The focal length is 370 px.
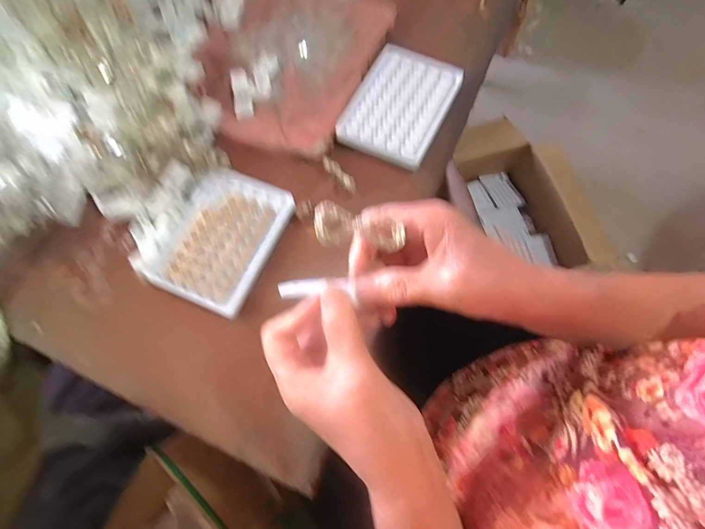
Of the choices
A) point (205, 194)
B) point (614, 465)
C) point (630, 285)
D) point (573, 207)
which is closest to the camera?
point (614, 465)

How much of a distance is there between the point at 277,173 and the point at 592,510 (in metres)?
0.371

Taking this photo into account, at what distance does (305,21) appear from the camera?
45.7 centimetres

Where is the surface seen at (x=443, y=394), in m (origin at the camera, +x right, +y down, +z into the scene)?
(0.105, 0.150, 0.429)

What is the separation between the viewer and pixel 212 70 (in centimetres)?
44.1

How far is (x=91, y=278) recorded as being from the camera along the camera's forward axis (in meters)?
0.367

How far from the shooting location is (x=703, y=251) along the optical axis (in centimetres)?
111.3

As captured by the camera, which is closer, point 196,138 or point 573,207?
point 196,138

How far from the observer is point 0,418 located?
0.385 m

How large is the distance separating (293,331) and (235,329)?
0.139 m

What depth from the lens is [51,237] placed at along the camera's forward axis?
1.248ft

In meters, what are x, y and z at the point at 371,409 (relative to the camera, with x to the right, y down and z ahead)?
(0.010, 0.077, 0.198)

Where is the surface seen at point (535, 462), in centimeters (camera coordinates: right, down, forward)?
(11.9, 12.8, 24.1)

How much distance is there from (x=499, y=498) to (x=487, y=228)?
0.918 metres

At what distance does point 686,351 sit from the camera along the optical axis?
8.39 inches

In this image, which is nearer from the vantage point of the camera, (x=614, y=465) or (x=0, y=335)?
(x=614, y=465)

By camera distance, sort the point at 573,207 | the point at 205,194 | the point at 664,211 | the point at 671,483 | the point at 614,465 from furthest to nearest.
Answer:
1. the point at 664,211
2. the point at 573,207
3. the point at 205,194
4. the point at 614,465
5. the point at 671,483

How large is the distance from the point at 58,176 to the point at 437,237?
0.392 meters

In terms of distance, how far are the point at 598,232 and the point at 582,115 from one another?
55.5 centimetres

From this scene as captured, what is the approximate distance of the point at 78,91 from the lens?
1.207 ft

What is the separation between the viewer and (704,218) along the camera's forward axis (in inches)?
43.81

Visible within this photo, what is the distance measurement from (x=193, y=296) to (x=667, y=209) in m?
1.341

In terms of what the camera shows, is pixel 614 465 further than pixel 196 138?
No
